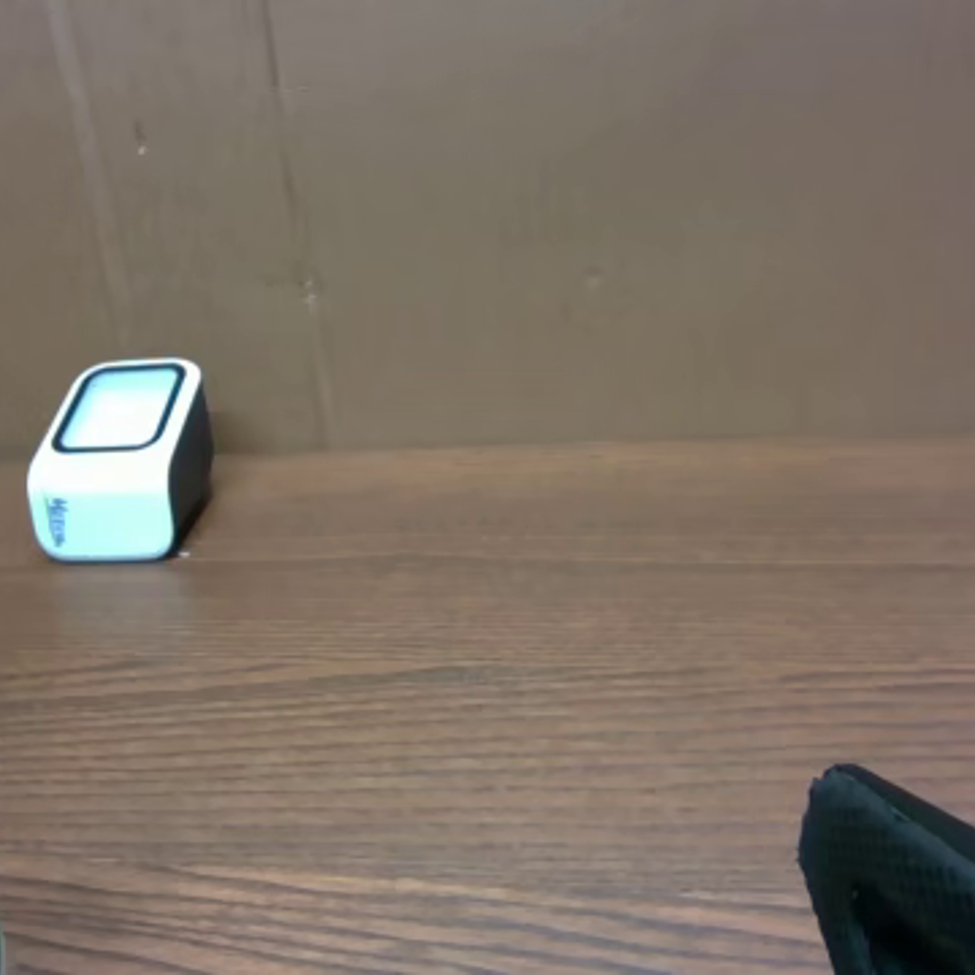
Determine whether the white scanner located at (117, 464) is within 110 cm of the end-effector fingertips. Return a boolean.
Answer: true
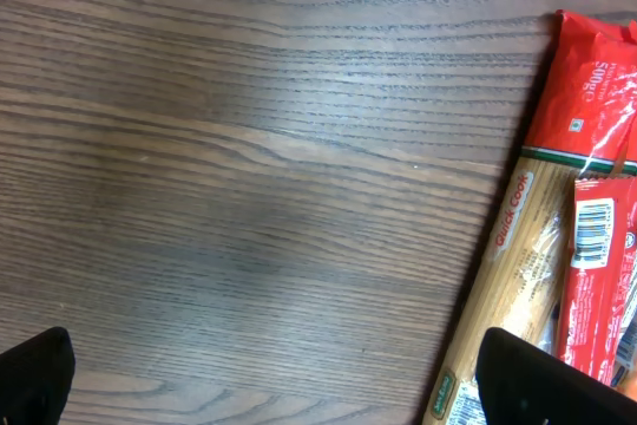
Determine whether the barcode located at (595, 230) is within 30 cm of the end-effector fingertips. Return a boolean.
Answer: true
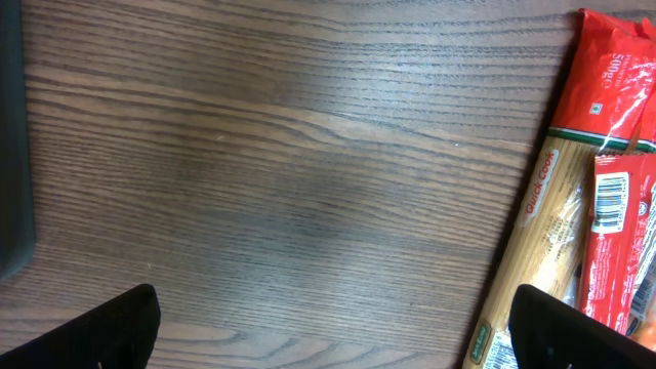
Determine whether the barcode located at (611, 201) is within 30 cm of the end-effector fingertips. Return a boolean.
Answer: true
